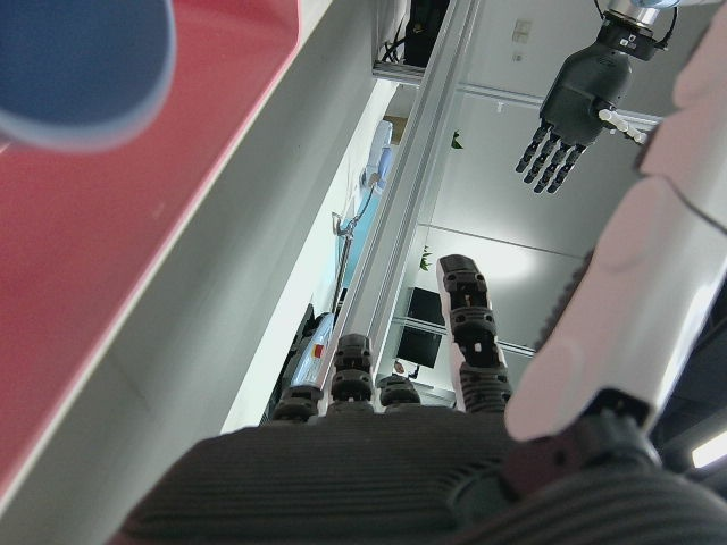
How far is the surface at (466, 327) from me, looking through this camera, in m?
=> Around 0.213 m.
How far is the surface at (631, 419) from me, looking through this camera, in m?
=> Around 0.088 m.
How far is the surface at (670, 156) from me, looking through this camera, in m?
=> Around 0.096 m.
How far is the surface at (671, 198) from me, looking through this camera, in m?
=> Around 0.091 m.
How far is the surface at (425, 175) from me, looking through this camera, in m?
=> Around 0.685 m.
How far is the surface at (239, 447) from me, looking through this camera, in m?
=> Around 0.104 m.
